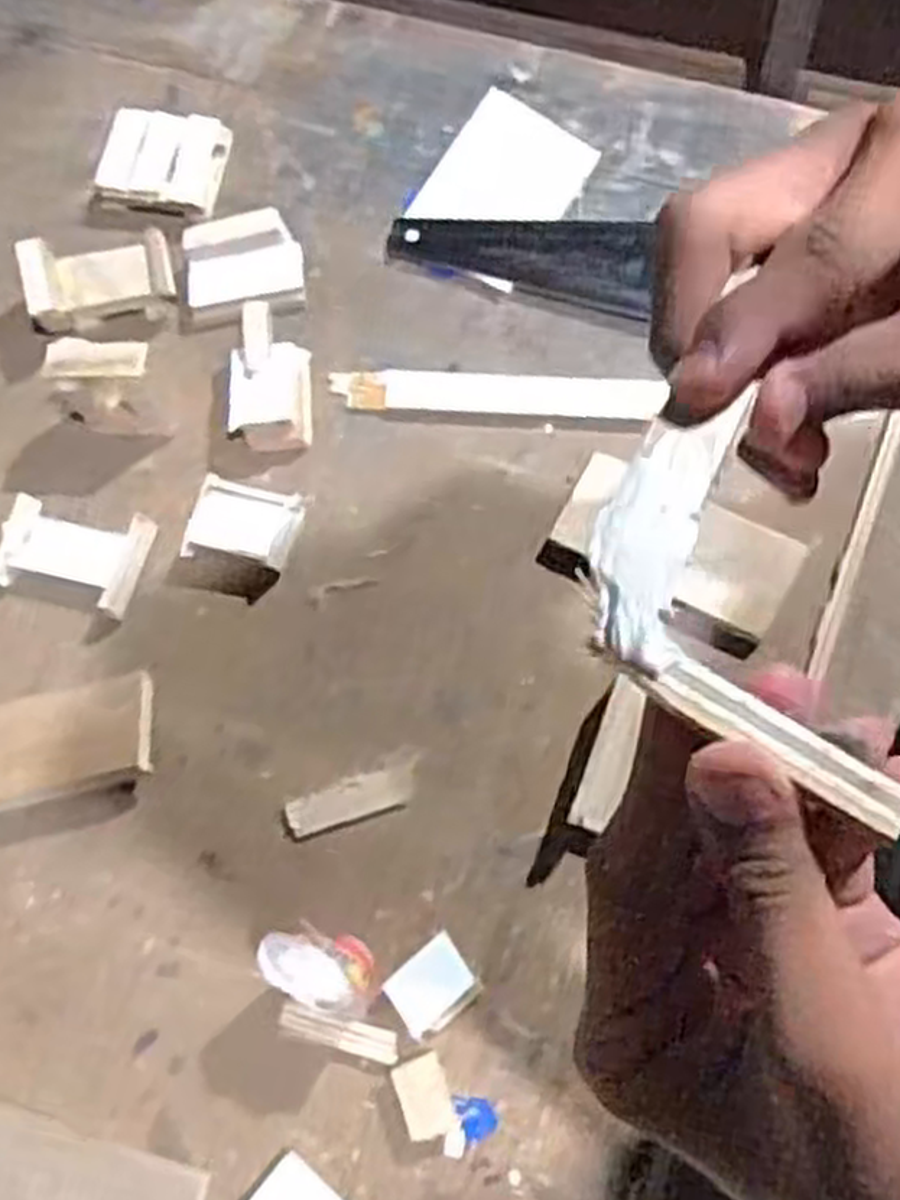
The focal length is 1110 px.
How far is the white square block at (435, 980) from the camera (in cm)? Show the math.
Endpoints: (398, 1018), (465, 960)
True size ~ 5.3 cm
Size in the image = sqrt((465 - 398)**2 + (1018 - 960)**2) = 89 px
Depth = focal length * true size / size in the image = 1110 * 5.3 / 89 = 66.1 cm
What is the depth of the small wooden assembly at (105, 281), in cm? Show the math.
Endpoints: (20, 288), (172, 264)
True size ~ 11.0 cm
Size in the image = sqrt((172 - 20)**2 + (288 - 264)**2) = 154 px
Depth = focal length * true size / size in the image = 1110 * 11.0 / 154 = 79.3 cm
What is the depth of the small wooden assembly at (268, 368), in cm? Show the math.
Endpoints: (265, 301), (264, 454)
True size ~ 10.6 cm
Size in the image = sqrt((265 - 264)**2 + (454 - 301)**2) = 153 px
Depth = focal length * true size / size in the image = 1110 * 10.6 / 153 = 76.9 cm
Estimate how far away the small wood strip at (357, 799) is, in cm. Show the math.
Endpoints: (281, 823), (415, 780)
True size ~ 8.8 cm
Size in the image = sqrt((415 - 281)**2 + (823 - 780)**2) = 141 px
Depth = focal length * true size / size in the image = 1110 * 8.8 / 141 = 69.3 cm
